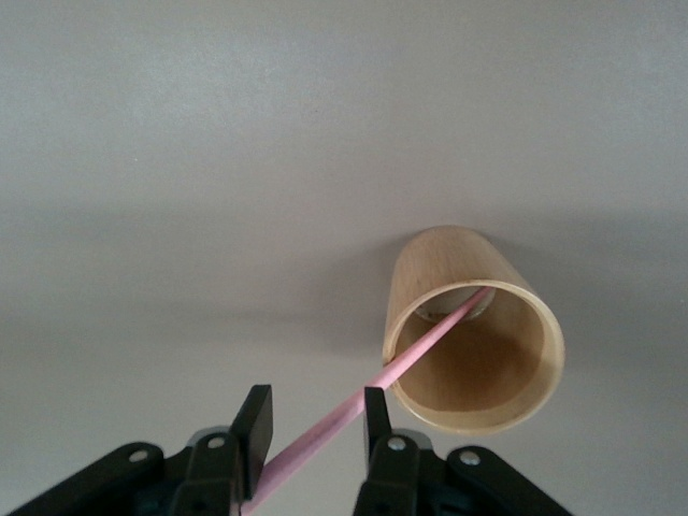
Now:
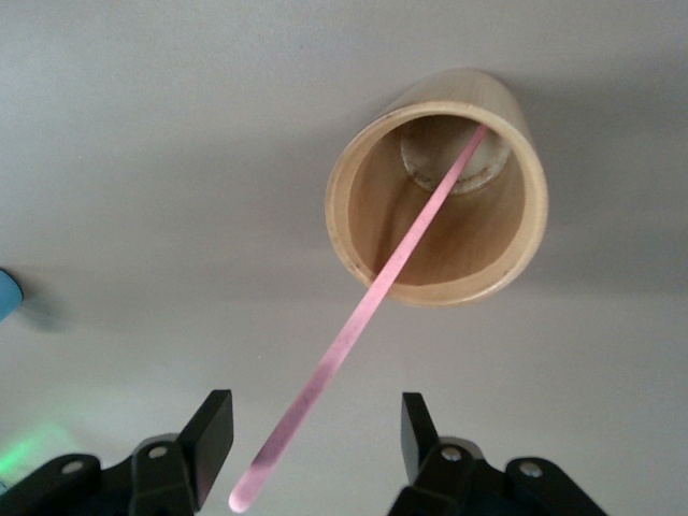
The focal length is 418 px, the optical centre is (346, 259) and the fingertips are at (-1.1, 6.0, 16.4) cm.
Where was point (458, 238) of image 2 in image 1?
[467, 368]
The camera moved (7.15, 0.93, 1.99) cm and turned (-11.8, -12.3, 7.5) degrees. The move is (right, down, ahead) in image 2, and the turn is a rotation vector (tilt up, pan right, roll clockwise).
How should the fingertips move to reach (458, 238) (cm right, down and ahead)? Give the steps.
Match in image 1: (467, 368)
Lens distortion: small
With the camera's turn undone = (467, 368) rotated by (11.8, 12.3, -7.5) degrees = (576, 262)
Parallax in x = 576 − 458 = 118 px
Pixels from centre = 576 − 346 = 230 px
Depth = (focal length × move right − pixels from centre × move ahead) ÷ parallax = (418 × 7.15 − 230 × 1.99) ÷ 118 = (2988.7 − 457.7) ÷ 118 = 2531 ÷ 118 = 21.4 cm
Right of the camera = (x − centre x) × depth ÷ focal length = (458 − 346) × 21.4 ÷ 418 = 5.7 cm
Down from the camera = (y − centre y) × depth ÷ focal length = (238 − 259) × 21.4 ÷ 418 = -1.1 cm
Offset = (right, down, depth) − fingertips = (5.7, -1.1, 21.4) − (-1.1, 6.0, 16.4) = (6.8, -7.1, 5.0) cm
Between the fingers? no
